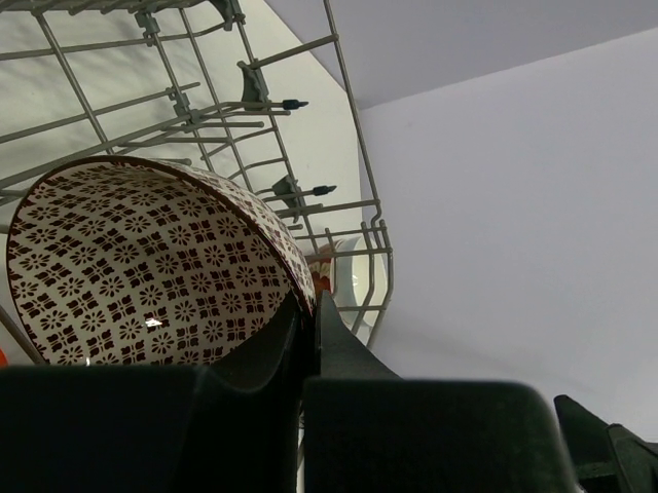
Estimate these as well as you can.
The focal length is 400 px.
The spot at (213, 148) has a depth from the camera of 40cm.
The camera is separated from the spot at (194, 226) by 17cm.
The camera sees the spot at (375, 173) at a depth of 83cm.
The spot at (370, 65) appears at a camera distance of 70cm.
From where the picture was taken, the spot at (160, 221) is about 17cm away.
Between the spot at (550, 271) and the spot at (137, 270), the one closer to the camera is the spot at (137, 270).
